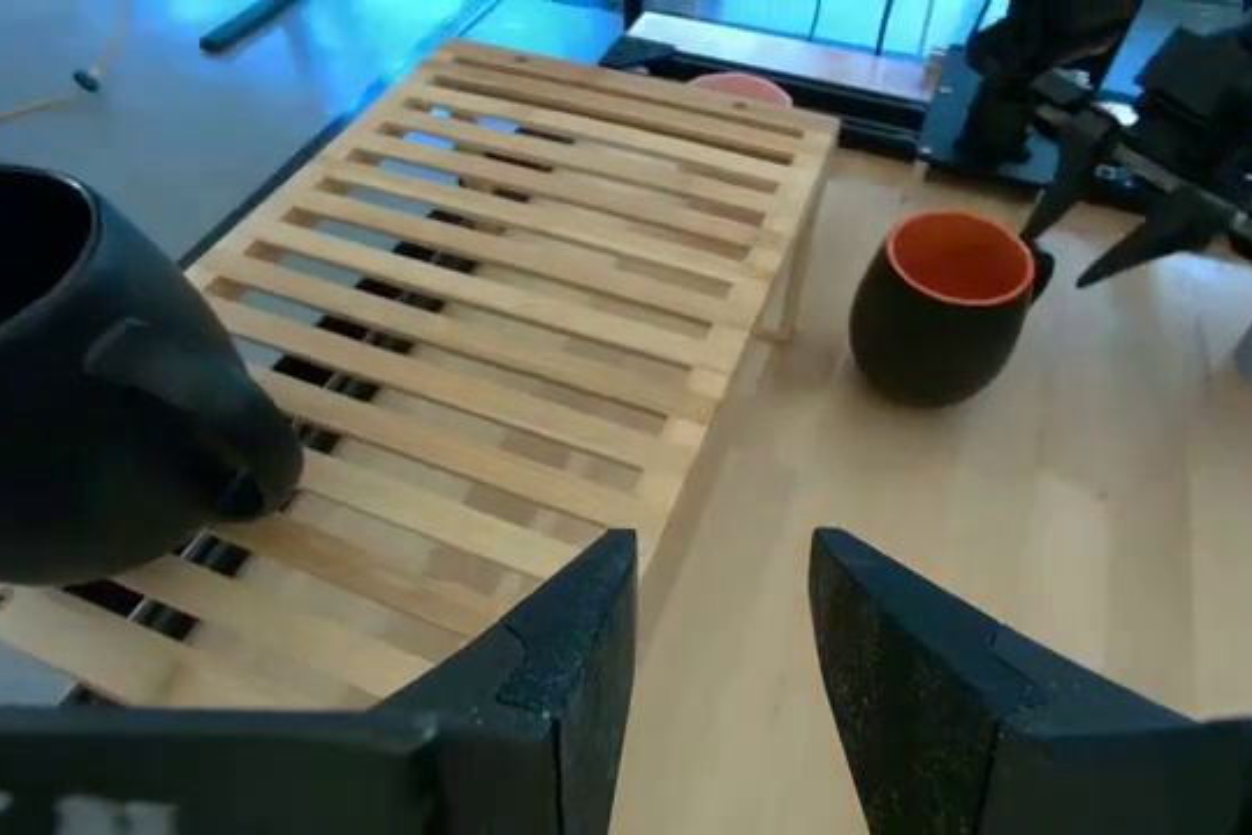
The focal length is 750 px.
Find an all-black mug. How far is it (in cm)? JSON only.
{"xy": [42, 381], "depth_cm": 17.9}
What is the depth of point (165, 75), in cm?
254.3
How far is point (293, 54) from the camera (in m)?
2.653
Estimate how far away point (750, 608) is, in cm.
42.5
